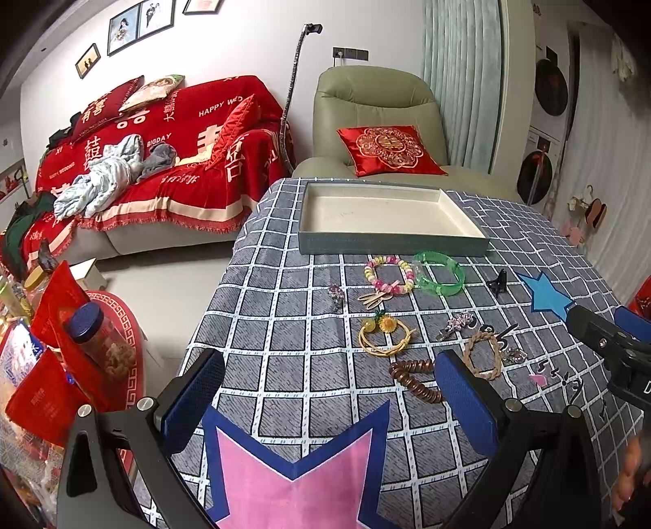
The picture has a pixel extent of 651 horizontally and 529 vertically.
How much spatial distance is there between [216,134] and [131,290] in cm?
102.4

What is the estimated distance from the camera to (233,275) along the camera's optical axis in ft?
0.967

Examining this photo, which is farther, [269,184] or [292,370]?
[269,184]

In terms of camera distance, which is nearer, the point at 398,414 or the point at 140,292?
the point at 398,414

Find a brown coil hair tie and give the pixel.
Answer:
(413, 381)

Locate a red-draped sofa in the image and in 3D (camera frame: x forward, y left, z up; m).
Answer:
(186, 142), at (1.210, 0.877, 0.844)

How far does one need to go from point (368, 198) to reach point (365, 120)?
3.078 feet

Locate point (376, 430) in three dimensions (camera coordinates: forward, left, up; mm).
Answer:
(165, -37, -117)

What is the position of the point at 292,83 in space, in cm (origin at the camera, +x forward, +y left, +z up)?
(71.2, 13.1, 71.6)

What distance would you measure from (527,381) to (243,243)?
1.340ft

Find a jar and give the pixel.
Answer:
(102, 346)

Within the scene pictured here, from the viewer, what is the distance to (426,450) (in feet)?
0.486

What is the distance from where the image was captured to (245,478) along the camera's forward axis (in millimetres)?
132

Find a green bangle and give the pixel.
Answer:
[438,278]

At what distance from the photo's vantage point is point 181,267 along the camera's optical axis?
119.3cm

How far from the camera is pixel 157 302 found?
1.011 metres

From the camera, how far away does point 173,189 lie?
0.903m

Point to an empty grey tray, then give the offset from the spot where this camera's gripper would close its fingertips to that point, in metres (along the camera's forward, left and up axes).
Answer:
(391,245), offset (0.200, -0.085, 0.079)

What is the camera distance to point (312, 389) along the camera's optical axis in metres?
0.196

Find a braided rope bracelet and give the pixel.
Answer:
(482,354)

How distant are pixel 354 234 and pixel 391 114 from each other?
1.224m

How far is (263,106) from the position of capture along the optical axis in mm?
1254

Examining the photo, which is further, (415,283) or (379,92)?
(379,92)
